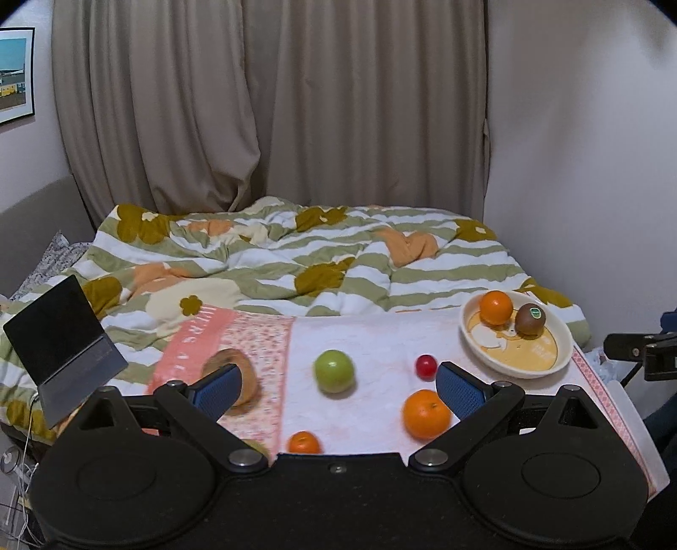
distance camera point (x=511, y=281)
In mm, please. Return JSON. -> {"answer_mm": 891}
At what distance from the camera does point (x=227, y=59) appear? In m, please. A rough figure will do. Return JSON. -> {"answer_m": 1.00}
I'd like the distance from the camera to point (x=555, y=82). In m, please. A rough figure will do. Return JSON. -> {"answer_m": 0.73}
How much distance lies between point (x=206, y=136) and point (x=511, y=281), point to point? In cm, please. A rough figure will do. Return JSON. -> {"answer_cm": 133}
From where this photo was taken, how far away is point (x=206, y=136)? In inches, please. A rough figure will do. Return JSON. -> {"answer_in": 46}
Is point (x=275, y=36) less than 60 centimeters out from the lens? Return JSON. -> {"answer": false}
